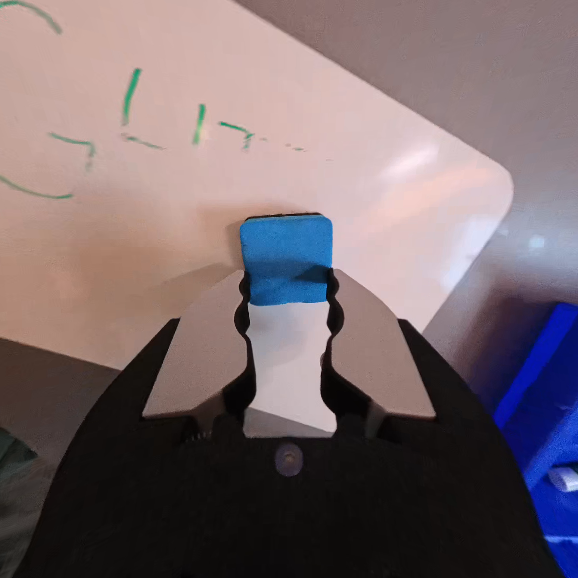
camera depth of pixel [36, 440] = 8 inches
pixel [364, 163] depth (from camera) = 6 inches
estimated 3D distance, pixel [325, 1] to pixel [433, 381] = 7 inches
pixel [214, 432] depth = 2 inches
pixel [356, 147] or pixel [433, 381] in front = pixel [433, 381]
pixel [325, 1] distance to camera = 5 inches
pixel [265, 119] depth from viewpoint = 5 inches
